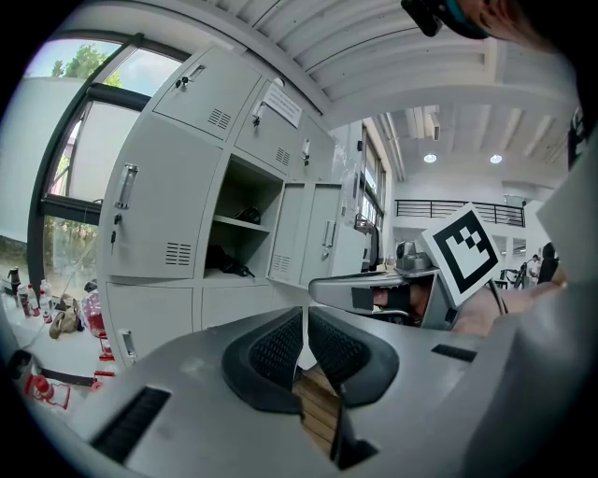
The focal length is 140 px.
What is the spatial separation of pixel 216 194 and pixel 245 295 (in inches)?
14.54

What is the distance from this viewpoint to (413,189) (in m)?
5.377

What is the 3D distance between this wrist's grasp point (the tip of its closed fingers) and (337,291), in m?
0.030

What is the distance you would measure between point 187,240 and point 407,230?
7.121 metres

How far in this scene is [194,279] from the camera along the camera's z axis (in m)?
0.358

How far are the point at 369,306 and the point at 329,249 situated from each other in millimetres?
390

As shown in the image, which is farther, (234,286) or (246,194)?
(246,194)

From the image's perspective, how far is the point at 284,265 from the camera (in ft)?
1.802

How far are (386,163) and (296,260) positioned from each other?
6.662m

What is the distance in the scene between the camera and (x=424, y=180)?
16.316 feet

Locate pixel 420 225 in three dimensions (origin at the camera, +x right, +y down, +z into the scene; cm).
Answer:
(527.8, -57.5, 511.9)

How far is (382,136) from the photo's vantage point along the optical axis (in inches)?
149.73

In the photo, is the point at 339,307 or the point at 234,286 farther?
the point at 234,286

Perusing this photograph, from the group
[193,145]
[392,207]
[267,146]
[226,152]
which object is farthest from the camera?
[392,207]

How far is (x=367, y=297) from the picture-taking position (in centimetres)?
11.0

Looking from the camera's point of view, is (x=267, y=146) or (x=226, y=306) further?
(x=267, y=146)

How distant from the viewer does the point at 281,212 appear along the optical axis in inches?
22.97

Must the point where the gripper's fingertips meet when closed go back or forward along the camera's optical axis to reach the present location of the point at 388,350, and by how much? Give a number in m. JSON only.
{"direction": "back", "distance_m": 0.063}

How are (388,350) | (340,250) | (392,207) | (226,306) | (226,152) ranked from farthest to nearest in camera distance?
(392,207) > (340,250) > (226,306) > (226,152) > (388,350)

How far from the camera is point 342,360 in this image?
0.067 m

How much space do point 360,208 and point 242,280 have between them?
10.994 feet

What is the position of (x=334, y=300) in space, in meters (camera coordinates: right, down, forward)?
(0.032, 0.058, 0.125)

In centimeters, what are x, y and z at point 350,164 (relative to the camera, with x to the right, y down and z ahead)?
(42.0, -62.6, 108.0)

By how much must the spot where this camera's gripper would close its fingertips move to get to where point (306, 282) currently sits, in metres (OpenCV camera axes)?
(0.013, 0.112, 0.403)

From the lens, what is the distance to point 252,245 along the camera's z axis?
710mm

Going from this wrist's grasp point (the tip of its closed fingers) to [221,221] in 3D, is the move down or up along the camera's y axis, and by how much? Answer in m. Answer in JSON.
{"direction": "up", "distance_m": 0.113}

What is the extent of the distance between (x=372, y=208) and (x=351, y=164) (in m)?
3.622
